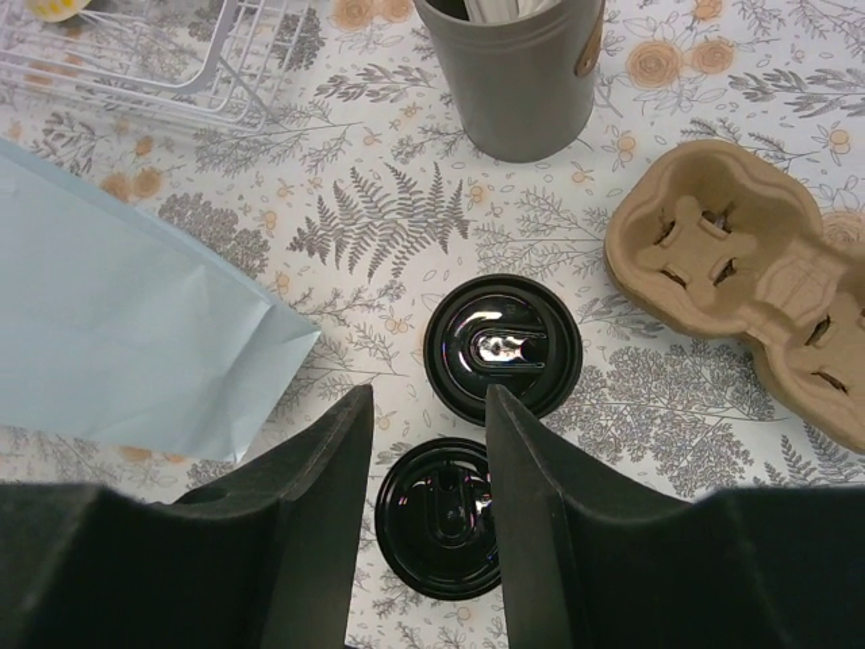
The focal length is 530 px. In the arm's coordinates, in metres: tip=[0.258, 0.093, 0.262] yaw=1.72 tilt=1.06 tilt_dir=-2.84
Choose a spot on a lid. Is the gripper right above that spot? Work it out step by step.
Lid: pixel (434, 514)
Spot straight below the gripper: (519, 412)
Offset right in the picture ≈ -0.045 m
Offset up in the picture ≈ -0.062 m
Picture right, in the arm's axes = (cos(yaw), sin(yaw)) = (cos(1.72), sin(1.72)) = (-0.149, 0.989)
Picture up, in the arm's axes = (-sin(yaw), cos(yaw)) = (-0.989, -0.149)
Move = offset right × picture right + offset up × picture up = -0.045 × (-0.149, 0.989) + (-0.062) × (-0.989, -0.149) = (0.068, -0.035) m
New position = tip + move = (0.258, 0.093) + (0.068, -0.035) = (0.326, 0.058) m
Length of the move = √(0.068² + (-0.035)²) = 0.076 m
Lined up (within 0.02 m)? 0.076 ≥ 0.02, so no
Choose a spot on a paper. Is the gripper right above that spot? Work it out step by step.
Paper: pixel (208, 365)
Spot straight below the gripper: (519, 412)
Offset right in the picture ≈ -0.161 m
Offset up in the picture ≈ 0.023 m
Picture right, in the arm's axes = (cos(yaw), sin(yaw)) = (cos(1.72), sin(1.72)) = (-0.149, 0.989)
Picture up, in the arm's axes = (-sin(yaw), cos(yaw)) = (-0.989, -0.149)
Move = offset right × picture right + offset up × picture up = -0.161 × (-0.149, 0.989) + 0.023 × (-0.989, -0.149) = (0.001, -0.163) m
New position = tip + move = (0.258, 0.093) + (0.001, -0.163) = (0.259, -0.070) m
Length of the move = √(0.001² + (-0.163)²) = 0.163 m
Lined up (within 0.02 m)? 0.163 ≥ 0.02, so no
